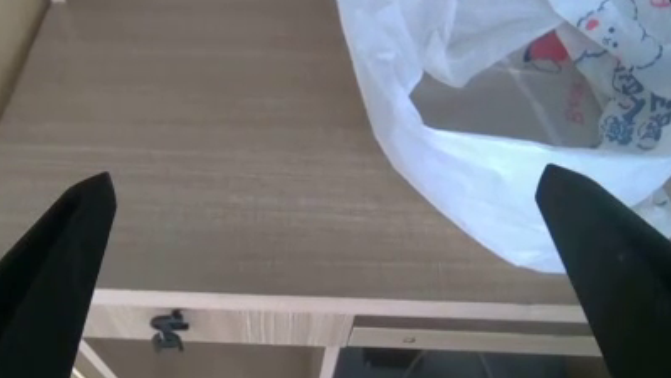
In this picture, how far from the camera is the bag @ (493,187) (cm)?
33.1 centimeters
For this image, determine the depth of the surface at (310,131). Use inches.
18.7 inches
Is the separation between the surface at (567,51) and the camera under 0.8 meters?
yes
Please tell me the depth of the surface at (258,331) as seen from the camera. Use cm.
47.9 centimeters
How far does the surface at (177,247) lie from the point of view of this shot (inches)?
15.6 inches
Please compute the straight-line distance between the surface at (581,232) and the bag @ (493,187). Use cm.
22.1 centimeters
